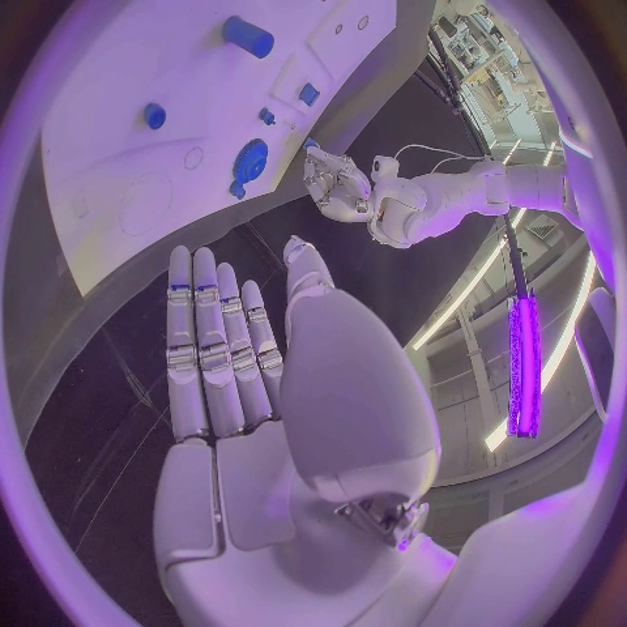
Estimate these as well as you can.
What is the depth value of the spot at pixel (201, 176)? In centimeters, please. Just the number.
16.9
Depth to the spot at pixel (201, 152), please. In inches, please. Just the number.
5.6
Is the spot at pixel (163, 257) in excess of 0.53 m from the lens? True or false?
False.
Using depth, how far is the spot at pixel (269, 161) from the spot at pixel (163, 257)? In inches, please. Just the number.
8.8
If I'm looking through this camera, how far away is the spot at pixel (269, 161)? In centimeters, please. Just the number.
27.4
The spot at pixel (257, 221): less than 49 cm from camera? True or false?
False.
